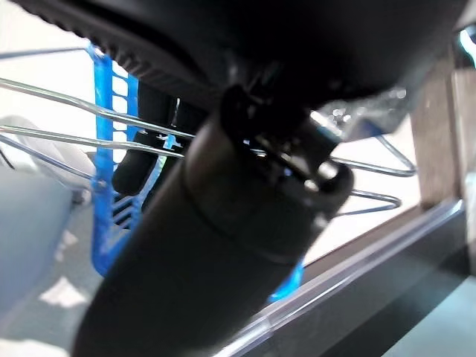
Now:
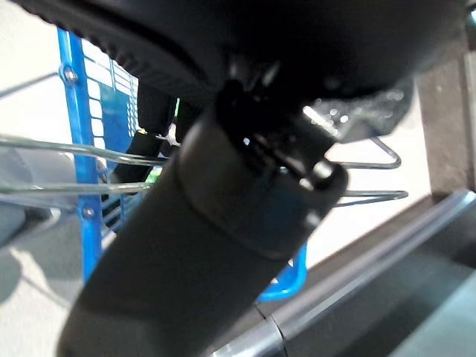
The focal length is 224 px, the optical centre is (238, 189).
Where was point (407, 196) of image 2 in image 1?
[400, 206]
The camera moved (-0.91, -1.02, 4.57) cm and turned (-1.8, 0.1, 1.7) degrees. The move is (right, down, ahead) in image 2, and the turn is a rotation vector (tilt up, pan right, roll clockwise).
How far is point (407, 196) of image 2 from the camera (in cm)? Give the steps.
Same point in image 1: (400, 206)
Lens distortion: small
Without the rotation = (400, 206) rotated by (1.8, -0.1, -1.7) degrees = (399, 194)
Disparity in x = 399 − 407 = -8 px, too small to triangulate
Depth ≈ 81.7 cm
